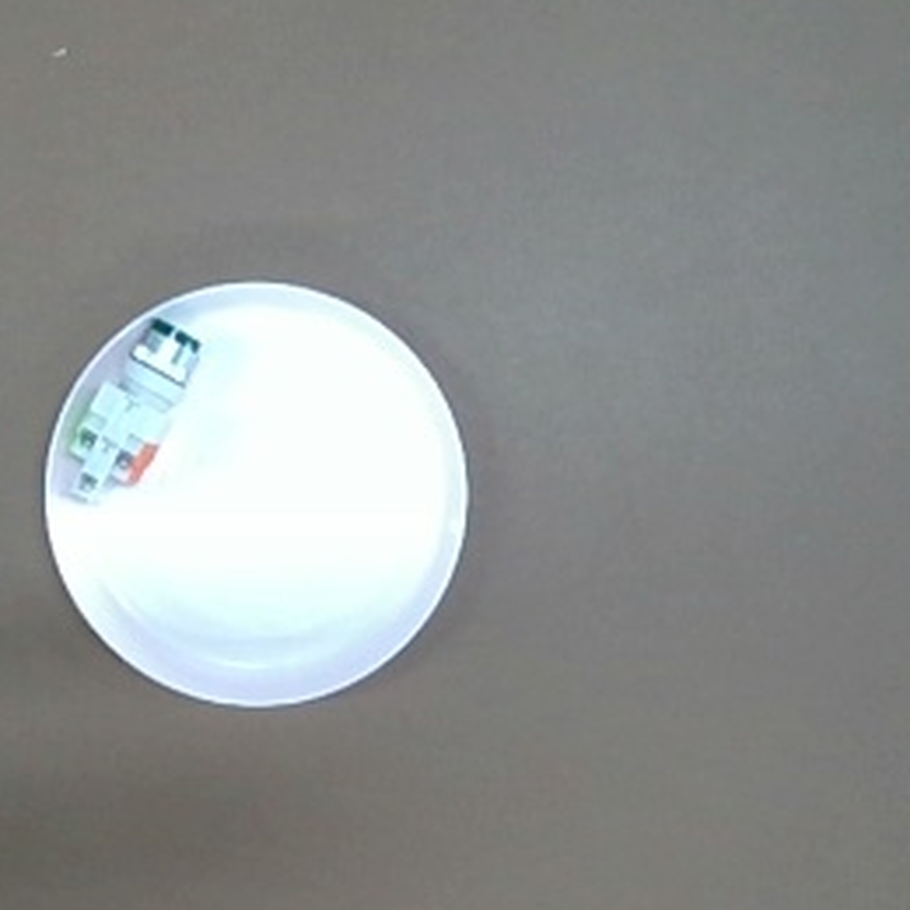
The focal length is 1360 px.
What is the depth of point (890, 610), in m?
0.601
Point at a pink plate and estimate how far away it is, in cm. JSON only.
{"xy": [306, 558], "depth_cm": 60.6}
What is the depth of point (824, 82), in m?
0.575
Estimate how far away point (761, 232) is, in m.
0.583
